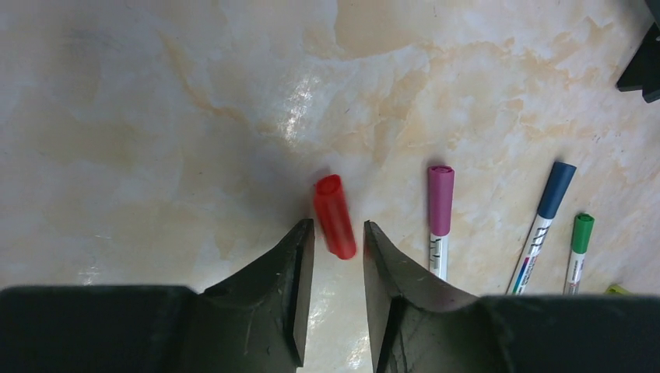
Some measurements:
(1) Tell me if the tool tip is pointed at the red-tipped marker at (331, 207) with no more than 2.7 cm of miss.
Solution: yep
